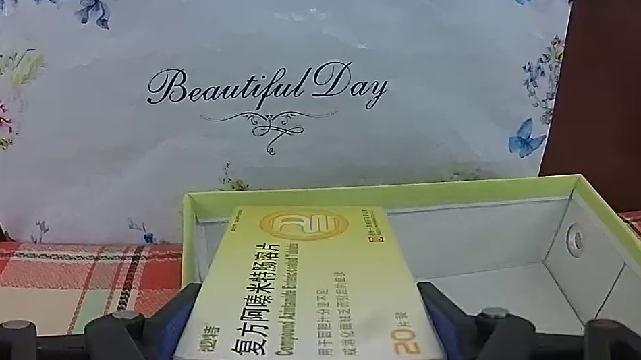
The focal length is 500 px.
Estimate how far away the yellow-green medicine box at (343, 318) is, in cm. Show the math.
Actual size: about 5.9 cm
Opposite edges: (189, 317), (428, 319)
Size in pixels = sqrt((428 - 189)^2 + (319 - 317)^2) = 239 px
Depth = focal length * actual size / size in pixels = 500 * 5.9 / 239 = 12.3 cm
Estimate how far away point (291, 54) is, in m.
0.339
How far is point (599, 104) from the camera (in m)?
0.394
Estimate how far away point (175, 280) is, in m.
0.356
